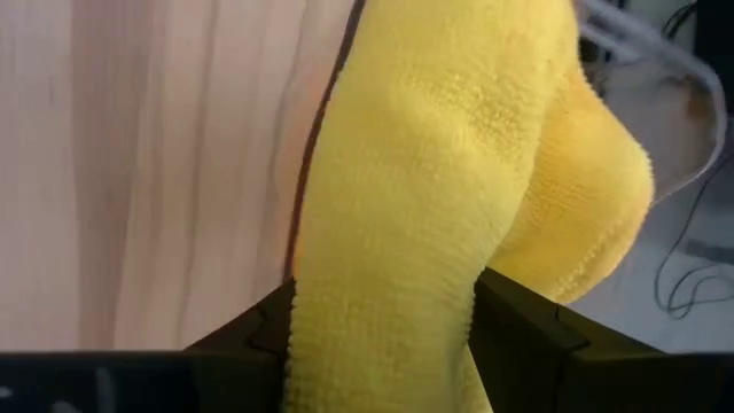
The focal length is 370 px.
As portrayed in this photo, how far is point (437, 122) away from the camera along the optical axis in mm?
80

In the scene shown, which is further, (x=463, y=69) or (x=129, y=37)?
(x=129, y=37)

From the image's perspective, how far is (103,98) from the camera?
0.151 metres

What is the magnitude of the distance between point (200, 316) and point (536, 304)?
160 mm

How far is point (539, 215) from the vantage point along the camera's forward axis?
0.113m

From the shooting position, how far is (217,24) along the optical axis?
163 mm

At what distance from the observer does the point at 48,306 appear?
15.5 centimetres

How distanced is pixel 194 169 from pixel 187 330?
3.09 inches

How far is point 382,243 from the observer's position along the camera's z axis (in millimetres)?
75

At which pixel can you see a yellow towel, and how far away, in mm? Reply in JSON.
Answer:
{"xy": [460, 137], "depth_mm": 82}

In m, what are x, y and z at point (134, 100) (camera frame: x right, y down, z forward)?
(-0.096, -0.045, 0.155)

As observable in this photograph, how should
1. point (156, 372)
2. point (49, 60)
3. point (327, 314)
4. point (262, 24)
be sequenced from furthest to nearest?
point (262, 24)
point (49, 60)
point (327, 314)
point (156, 372)

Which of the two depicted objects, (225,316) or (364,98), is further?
(225,316)

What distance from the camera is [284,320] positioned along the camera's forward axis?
69 mm

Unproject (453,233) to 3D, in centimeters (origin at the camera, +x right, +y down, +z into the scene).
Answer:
(1.9, 0.5, 8.0)

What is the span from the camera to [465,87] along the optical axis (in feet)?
0.274

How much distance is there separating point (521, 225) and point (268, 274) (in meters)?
0.128
